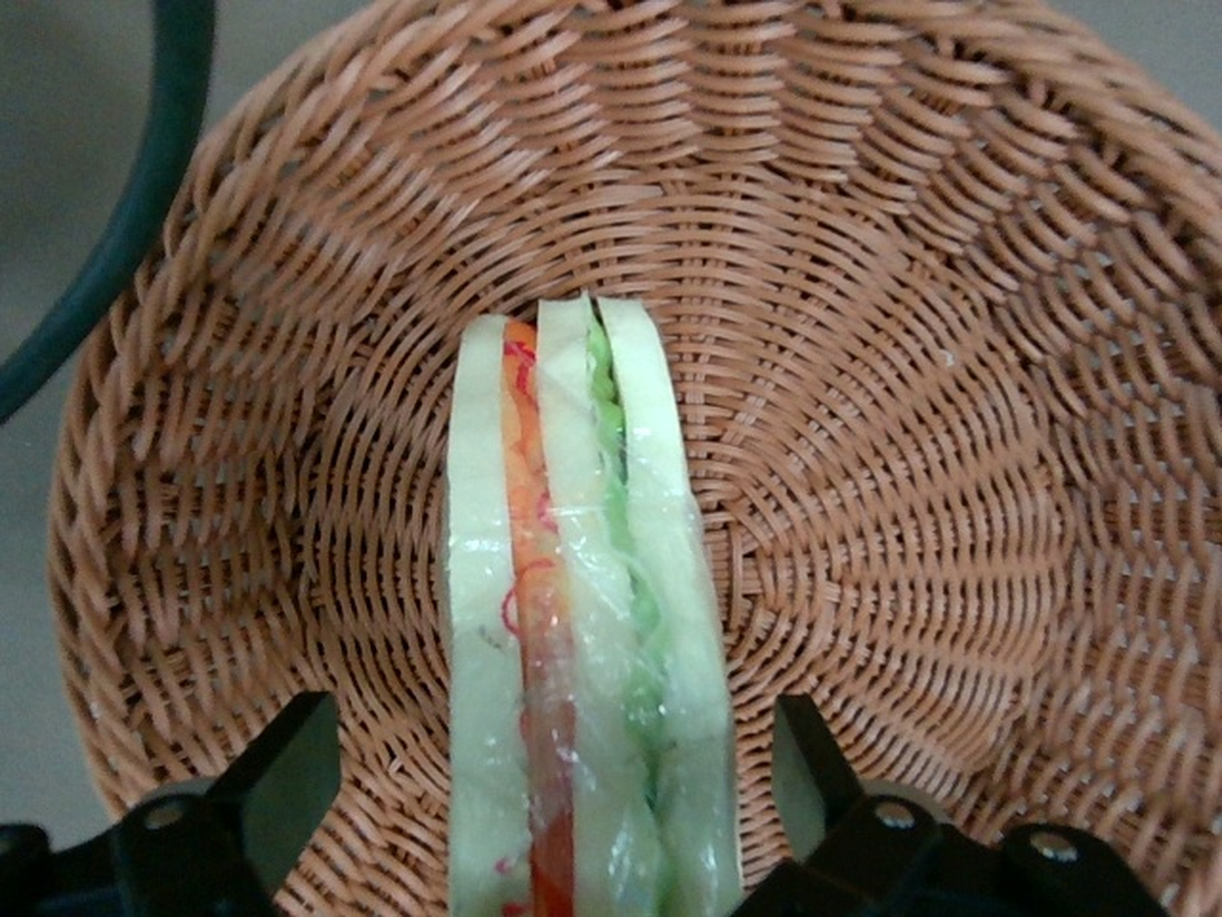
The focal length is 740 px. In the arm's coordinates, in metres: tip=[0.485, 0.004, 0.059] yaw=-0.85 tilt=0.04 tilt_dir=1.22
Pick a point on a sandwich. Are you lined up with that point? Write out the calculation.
Sandwich: at (575, 633)
Spot straight below the gripper: (561, 705)
Offset right in the picture ≈ 0.007 m
Offset up in the picture ≈ 0.027 m
Picture right, in the arm's axes = (cos(yaw), sin(yaw)) = (cos(-0.85), sin(-0.85)) = (0.660, -0.751)
Picture up, in the arm's axes = (-sin(yaw), cos(yaw)) = (0.751, 0.660)
Move = offset right * picture right + offset up * picture up = 0.007 * (0.660, -0.751) + 0.027 * (0.751, 0.660) = (0.025, 0.013) m
Goal = tip + move = (0.485, 0.004) + (0.025, 0.013) = (0.510, 0.017) m
Distance to move = sqrt(0.025^2 + 0.013^2) = 0.028 m
Lined up (within 0.02 m)? 0.028 >= 0.02, so no
